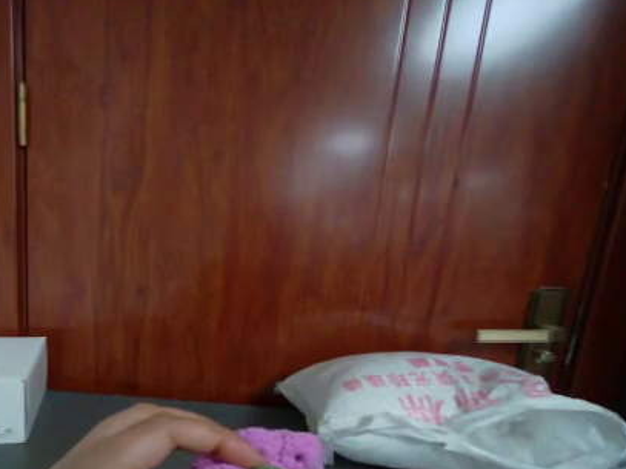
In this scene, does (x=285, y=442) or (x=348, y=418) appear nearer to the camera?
(x=285, y=442)

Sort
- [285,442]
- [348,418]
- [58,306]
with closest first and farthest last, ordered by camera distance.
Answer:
[285,442]
[348,418]
[58,306]

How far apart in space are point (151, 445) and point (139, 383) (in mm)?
743

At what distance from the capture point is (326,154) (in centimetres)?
83.9

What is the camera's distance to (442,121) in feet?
2.847

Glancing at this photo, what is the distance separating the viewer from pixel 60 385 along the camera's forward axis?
789 mm

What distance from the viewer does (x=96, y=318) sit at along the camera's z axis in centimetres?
79.0

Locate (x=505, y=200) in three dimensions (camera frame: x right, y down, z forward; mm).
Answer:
(283, -61, 881)

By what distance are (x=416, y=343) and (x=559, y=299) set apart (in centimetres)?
23.0

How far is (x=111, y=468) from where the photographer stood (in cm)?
14.5

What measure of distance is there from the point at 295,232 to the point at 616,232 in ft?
1.555

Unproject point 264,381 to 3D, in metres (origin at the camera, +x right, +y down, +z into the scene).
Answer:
(-0.080, 0.346, 0.843)

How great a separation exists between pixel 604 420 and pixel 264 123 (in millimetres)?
674

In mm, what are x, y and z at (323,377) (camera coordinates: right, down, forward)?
(17, 259, 671)

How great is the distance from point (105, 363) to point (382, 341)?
494mm

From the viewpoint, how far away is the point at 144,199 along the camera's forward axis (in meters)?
0.798

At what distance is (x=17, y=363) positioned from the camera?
0.599m

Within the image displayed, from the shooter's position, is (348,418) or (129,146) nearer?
(348,418)

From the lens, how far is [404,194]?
2.833 ft

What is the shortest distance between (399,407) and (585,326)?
1.506ft

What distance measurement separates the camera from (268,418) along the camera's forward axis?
877 millimetres

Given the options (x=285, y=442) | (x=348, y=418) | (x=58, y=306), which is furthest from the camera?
(x=58, y=306)
